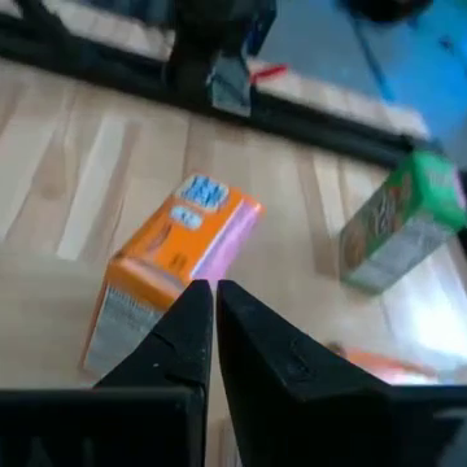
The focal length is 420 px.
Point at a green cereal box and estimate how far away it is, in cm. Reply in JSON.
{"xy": [410, 215], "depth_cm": 34.0}
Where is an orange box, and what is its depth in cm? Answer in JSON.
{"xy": [179, 251], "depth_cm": 16.7}
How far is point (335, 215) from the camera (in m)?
0.478
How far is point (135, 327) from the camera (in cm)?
17.6
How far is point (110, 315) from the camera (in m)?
0.180
